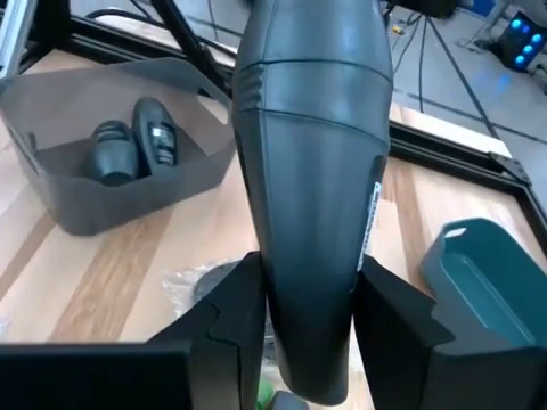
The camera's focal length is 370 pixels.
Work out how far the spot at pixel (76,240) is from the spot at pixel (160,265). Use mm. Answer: Around 75mm.
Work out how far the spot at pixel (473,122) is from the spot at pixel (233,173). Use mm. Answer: Around 3175mm.
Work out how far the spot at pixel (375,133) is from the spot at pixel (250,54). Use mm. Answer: Around 35mm.
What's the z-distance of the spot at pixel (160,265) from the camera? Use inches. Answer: Depth: 13.0in.
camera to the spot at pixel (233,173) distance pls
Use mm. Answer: About 441mm.
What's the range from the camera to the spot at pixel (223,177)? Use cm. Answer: Maybe 41.2cm.
